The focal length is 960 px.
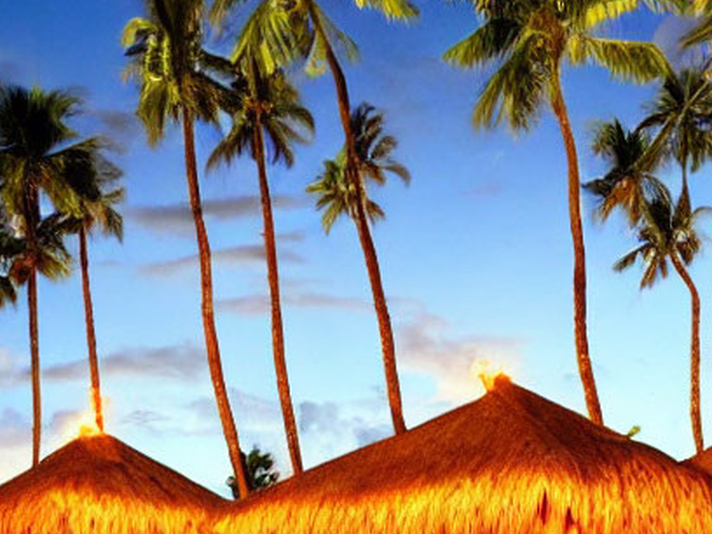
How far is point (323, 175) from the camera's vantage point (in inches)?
1102

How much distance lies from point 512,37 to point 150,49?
7.84 m

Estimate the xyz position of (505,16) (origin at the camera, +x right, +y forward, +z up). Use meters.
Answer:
(2.41, 15.45, 3.96)

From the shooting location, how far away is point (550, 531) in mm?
6911

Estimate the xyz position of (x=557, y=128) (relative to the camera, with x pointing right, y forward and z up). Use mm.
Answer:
(3244, 15269, 2221)

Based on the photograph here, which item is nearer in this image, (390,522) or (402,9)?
(390,522)

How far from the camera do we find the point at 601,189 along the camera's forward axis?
25227 millimetres

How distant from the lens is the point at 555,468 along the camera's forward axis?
21.6 ft

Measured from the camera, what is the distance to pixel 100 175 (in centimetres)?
2489

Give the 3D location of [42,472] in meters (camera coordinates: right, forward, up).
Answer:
(-3.21, 10.62, -2.17)

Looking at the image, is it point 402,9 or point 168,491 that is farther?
point 402,9

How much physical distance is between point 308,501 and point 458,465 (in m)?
1.38

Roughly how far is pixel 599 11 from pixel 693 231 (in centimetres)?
1195

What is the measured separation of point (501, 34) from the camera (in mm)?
15878

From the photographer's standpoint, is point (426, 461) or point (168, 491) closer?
point (426, 461)

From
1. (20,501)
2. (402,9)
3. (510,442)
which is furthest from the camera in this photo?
(402,9)

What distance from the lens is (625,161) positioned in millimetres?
23492

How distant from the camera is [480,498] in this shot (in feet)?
22.2

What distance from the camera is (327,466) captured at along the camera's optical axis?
27.1 feet

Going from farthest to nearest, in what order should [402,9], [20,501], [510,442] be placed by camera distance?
1. [402,9]
2. [20,501]
3. [510,442]

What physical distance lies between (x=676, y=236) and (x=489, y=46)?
36.9ft

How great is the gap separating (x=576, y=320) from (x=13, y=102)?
14.5 m

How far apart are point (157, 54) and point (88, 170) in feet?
16.7
